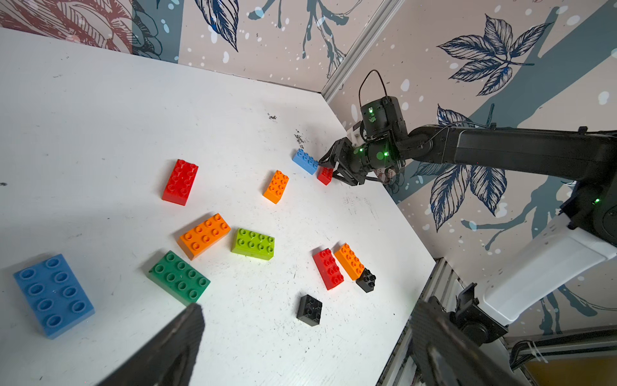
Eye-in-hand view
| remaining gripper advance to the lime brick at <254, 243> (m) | 0.207 |
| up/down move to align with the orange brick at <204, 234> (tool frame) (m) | 0.104 down |
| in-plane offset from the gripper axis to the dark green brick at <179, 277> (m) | 0.155 left, 0.120 down |
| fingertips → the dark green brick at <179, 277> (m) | 0.234 |
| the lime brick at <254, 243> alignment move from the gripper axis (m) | 0.083 left, 0.139 down |
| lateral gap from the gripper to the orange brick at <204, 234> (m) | 0.144 left |
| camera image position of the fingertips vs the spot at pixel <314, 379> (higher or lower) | higher |
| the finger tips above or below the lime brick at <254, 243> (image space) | below |
